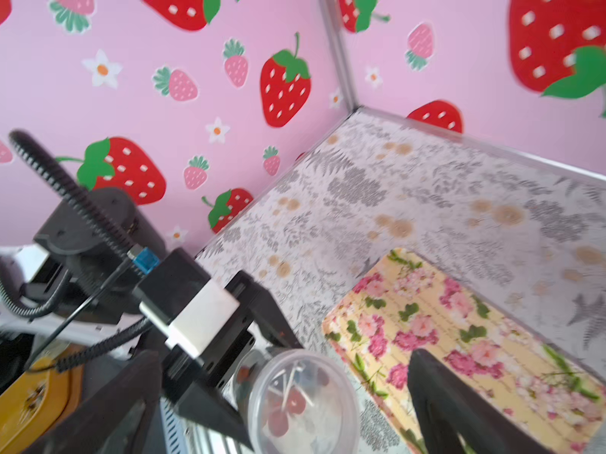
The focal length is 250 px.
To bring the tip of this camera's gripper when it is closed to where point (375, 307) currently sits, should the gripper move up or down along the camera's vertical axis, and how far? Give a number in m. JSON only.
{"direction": "down", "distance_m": 0.084}

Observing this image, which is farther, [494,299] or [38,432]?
[38,432]

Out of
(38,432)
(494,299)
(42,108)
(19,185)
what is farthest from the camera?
(38,432)

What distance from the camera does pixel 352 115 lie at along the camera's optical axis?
81.5cm

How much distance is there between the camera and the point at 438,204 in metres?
0.539

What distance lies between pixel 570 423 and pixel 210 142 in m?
0.780

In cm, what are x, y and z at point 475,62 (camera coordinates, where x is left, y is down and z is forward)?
(-32.3, -29.0, 50.5)

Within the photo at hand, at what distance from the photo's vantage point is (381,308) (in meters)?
0.465

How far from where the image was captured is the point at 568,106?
0.445 m

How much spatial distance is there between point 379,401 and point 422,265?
0.731 feet

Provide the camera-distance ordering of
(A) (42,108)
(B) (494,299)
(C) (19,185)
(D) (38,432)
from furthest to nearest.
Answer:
1. (D) (38,432)
2. (C) (19,185)
3. (A) (42,108)
4. (B) (494,299)

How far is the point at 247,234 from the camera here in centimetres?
70.5

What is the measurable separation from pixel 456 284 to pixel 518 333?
91mm

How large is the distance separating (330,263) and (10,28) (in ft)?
2.287

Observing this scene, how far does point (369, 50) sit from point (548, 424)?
74.6cm

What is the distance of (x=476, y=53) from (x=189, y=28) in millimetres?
575

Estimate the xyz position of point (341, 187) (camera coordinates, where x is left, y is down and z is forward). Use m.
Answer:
(-0.096, -0.095, 0.667)

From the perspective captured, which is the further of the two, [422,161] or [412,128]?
[412,128]

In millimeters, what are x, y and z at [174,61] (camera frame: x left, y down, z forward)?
(287, -344, 536)

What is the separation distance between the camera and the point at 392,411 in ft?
1.258

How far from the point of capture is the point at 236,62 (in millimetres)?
611

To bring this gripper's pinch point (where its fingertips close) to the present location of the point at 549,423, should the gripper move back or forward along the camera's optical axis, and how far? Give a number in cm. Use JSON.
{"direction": "forward", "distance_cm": 23.3}

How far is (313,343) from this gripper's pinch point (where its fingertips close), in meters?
0.413

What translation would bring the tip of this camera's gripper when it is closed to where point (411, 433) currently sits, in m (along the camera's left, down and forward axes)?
(-0.152, 0.212, 0.268)

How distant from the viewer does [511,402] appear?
348mm

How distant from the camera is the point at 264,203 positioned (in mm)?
752

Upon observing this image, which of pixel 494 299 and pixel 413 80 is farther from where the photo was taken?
pixel 413 80
